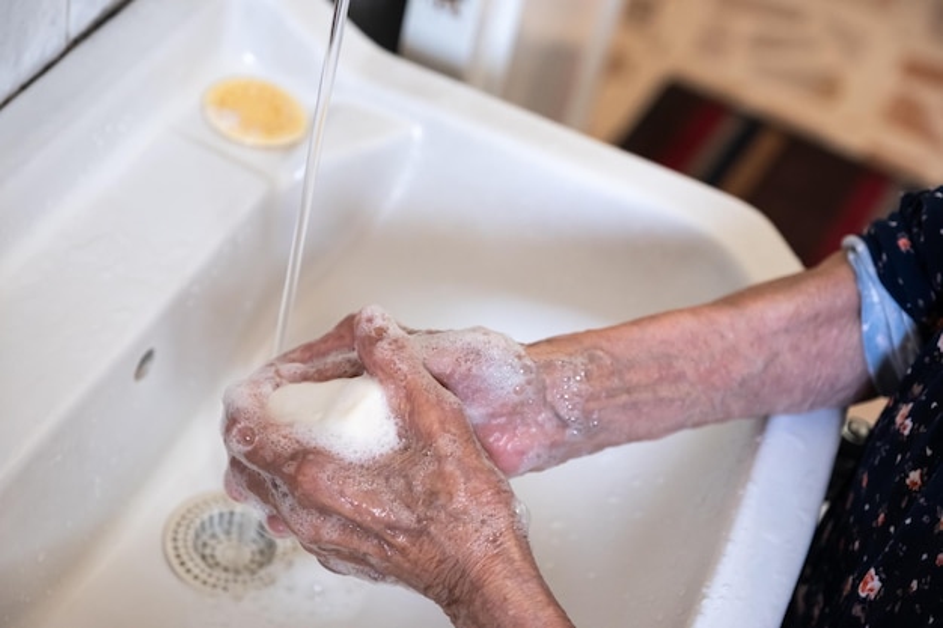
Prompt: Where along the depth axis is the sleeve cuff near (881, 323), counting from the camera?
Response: 120 centimeters

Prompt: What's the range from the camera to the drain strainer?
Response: 120 centimeters

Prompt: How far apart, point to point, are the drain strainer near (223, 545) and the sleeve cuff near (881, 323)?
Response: 42 centimeters

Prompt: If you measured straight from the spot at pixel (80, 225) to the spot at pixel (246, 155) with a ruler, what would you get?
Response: 13 centimeters

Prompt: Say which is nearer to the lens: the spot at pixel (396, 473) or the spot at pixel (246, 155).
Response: The spot at pixel (396, 473)

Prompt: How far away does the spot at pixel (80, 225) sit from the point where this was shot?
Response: 116 centimeters

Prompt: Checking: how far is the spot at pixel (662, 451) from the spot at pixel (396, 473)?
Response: 27 centimeters

